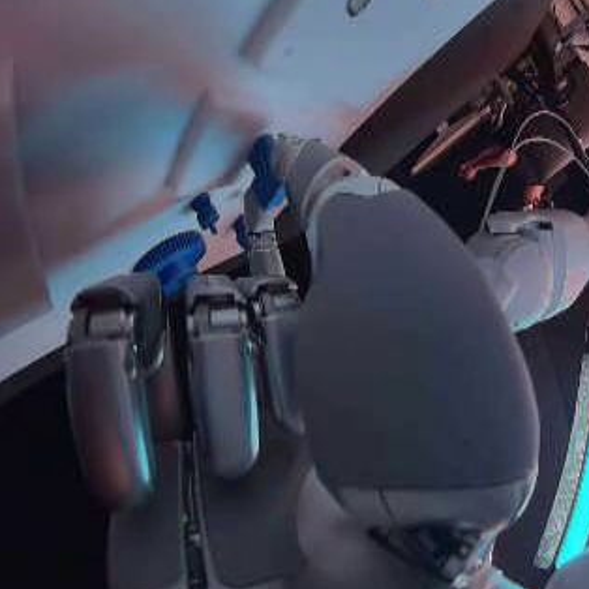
the spot at pixel (421, 45) / the spot at pixel (535, 272) distance (inches):
7.7
depth to the spot at pixel (379, 107) (inches):
7.5
estimated 3D distance, the spot at pixel (379, 107) to the spot at pixel (212, 40) (inches):
7.1
farther one between the spot at pixel (212, 40) and the spot at pixel (421, 45):
spot at pixel (421, 45)
distance from the spot at pixel (353, 59) to the spot at pixel (169, 87) (inches):
3.5
depth at the spot at pixel (535, 272) (inches):
6.7
closer to viewer the spot at pixel (346, 45) vs the spot at pixel (169, 87):
spot at pixel (169, 87)
